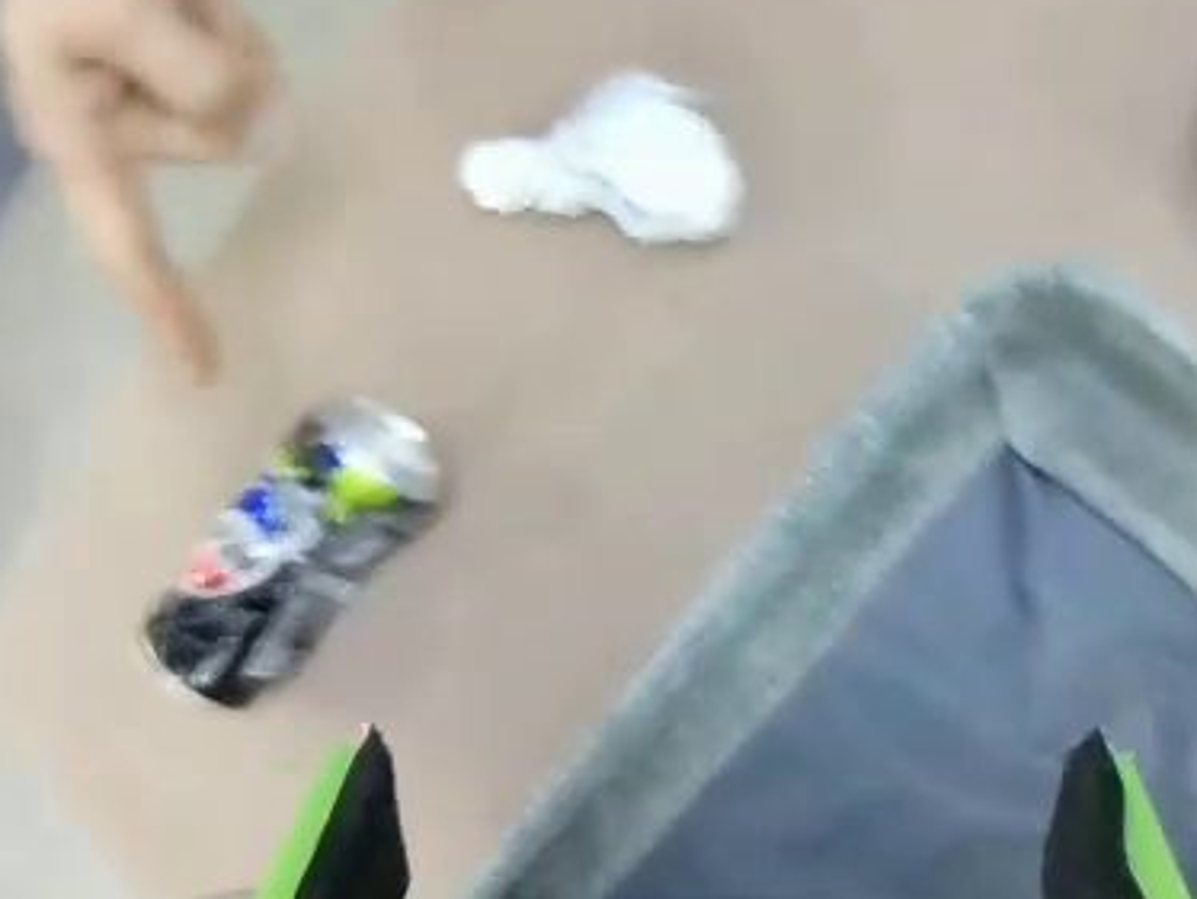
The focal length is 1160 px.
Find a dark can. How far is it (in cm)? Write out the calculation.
Location: (299, 548)
Edges: (177, 678), (412, 420)
Span in pixels = √((412 - 177)² + (678 - 420)²) = 349 px
Actual span ≈ 12.0 cm
Depth = focal length × actual span / span in pixels = 1160 × 12.0 / 349 = 39.9 cm
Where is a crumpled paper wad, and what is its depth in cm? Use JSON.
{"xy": [606, 155], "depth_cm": 35.8}
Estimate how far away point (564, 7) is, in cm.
40.3
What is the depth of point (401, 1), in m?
0.420
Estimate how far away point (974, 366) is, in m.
0.309
